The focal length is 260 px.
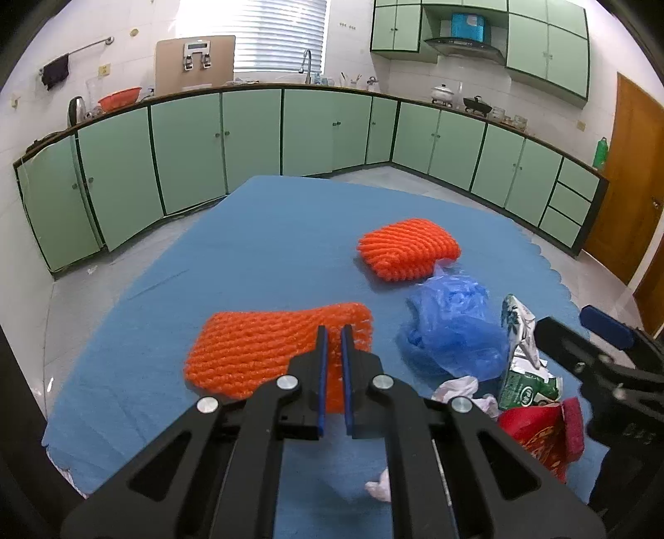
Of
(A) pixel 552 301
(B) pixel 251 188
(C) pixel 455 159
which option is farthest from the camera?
(C) pixel 455 159

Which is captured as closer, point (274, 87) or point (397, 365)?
point (397, 365)

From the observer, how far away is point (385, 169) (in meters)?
2.423

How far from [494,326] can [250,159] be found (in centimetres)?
167.8

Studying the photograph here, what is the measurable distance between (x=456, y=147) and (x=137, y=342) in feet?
8.102

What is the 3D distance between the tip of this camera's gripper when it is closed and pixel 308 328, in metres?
0.015

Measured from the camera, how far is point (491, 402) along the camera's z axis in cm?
12.7

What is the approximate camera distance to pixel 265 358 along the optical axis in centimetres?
13.2

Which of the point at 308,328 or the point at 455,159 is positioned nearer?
the point at 308,328

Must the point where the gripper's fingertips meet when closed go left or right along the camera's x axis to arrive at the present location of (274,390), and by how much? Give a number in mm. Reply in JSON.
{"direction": "left", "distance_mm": 18}

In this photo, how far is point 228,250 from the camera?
286 millimetres

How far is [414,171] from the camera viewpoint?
236.3 centimetres

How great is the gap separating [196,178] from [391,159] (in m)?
1.978

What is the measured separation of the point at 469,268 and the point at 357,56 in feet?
9.511

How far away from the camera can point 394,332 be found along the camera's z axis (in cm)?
21.0

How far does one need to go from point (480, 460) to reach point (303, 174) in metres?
1.983

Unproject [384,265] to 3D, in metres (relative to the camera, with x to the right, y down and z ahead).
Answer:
(0.049, -0.007, 0.244)

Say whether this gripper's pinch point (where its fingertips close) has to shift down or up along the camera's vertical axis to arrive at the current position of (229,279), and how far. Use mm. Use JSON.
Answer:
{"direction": "up", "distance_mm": 27}

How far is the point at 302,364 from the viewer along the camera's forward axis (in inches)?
3.48

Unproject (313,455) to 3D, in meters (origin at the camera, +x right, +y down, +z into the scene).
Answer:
(-0.013, 0.112, 0.127)

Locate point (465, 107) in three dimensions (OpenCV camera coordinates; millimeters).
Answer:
(1284, -1617, 1867)

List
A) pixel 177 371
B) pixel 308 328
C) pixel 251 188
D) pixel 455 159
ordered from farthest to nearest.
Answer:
pixel 455 159 > pixel 251 188 > pixel 177 371 > pixel 308 328

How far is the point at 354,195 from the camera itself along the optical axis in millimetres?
434

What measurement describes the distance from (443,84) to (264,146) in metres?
1.935

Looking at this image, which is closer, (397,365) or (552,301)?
(397,365)

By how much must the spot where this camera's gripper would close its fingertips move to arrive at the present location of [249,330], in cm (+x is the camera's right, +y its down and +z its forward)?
(-5.2, 0.1, 1.8)

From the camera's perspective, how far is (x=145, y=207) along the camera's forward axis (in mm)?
1106
